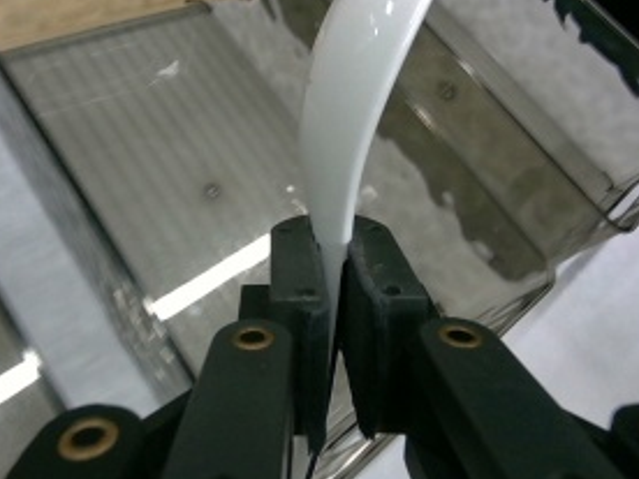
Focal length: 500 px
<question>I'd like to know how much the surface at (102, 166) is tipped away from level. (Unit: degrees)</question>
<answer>roughly 0°</answer>
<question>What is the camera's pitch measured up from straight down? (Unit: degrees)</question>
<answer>roughly 33°</answer>
